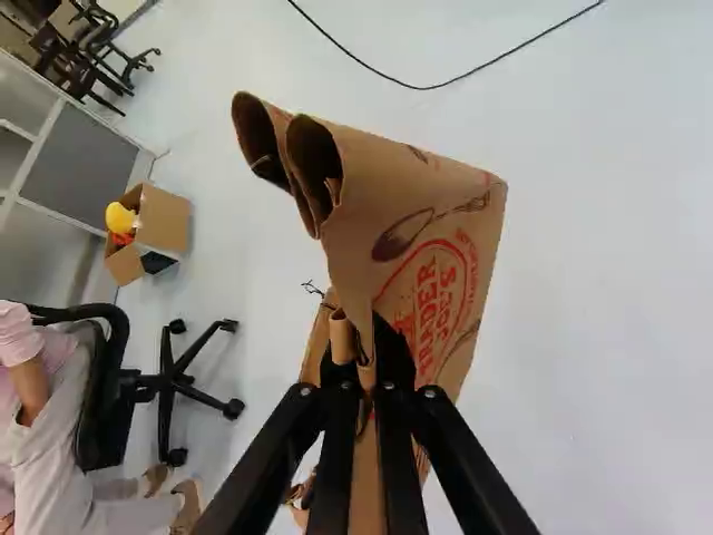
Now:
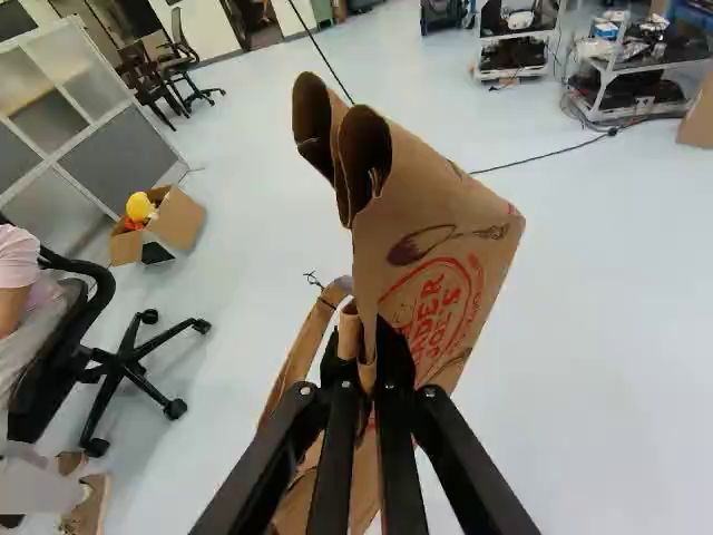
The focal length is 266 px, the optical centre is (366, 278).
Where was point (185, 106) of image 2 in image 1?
[124, 83]
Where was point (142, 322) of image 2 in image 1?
[172, 334]
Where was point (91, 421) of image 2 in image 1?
[163, 436]
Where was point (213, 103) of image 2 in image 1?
[152, 69]
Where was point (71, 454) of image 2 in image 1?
[156, 469]
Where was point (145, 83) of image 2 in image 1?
[72, 71]
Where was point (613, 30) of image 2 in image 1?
out of view
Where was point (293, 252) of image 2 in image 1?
[294, 225]
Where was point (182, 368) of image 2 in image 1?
[226, 368]
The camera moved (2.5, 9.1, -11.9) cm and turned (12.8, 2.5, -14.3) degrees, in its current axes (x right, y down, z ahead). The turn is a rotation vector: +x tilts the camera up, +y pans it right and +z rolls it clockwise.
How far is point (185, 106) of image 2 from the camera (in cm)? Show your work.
Match in image 1: (124, 83)
Lens distortion: too large to triangulate
Estimated depth ≈ 414.5 cm
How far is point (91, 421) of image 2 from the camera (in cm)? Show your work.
Match in image 1: (163, 436)
Lens distortion: too large to triangulate
Estimated depth ≈ 106.1 cm
